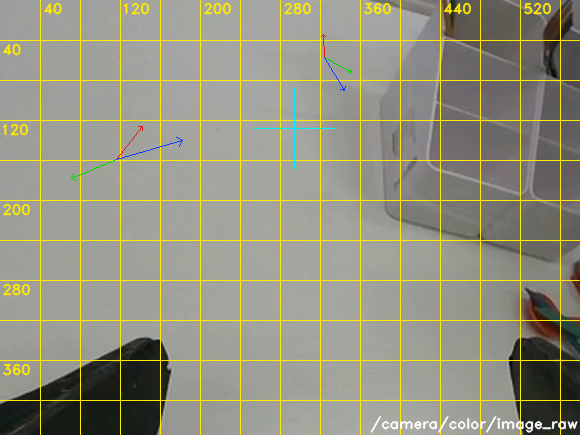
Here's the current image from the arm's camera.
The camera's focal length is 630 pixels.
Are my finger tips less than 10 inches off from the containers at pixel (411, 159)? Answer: No
